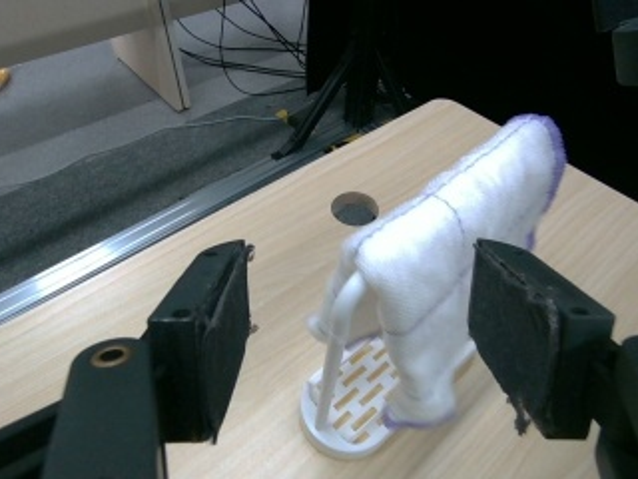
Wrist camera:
1. Does the camera see the rack seen at <343, 420> at a greater distance than the cloth seen at <463, 230>?
Yes.
2. Give me the range from the camera to the spot at <306, 132>. Measure in cm. No need to be exact. Don't use digits.
One hundred forty-two centimetres.
3. the depth at the spot at <543, 360> in cm? No need to be exact. Don't use digits.
Seven centimetres.
